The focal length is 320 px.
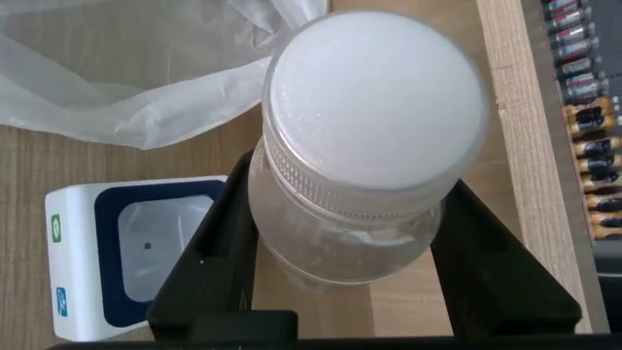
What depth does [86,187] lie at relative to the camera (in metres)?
0.19

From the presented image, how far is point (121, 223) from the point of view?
0.673ft

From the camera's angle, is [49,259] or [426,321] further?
[426,321]

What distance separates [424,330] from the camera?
1.210 feet

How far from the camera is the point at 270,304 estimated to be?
34.6 cm

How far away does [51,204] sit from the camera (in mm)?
203

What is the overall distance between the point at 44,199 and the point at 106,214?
67 millimetres

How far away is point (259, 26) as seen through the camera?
354 mm

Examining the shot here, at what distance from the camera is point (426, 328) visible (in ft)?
1.20

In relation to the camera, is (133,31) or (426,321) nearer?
(133,31)

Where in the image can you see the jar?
(369, 146)

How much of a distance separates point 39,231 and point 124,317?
0.09 metres

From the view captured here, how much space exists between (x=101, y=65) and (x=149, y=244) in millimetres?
149

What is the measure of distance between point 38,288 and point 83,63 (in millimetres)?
164

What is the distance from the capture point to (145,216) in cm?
21.6

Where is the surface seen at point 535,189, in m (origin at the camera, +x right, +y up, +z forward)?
(0.126, -0.009, 0.177)

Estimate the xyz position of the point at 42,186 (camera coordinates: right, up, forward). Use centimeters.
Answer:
(-18.8, -0.9, 22.0)

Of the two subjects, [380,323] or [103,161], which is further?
[380,323]
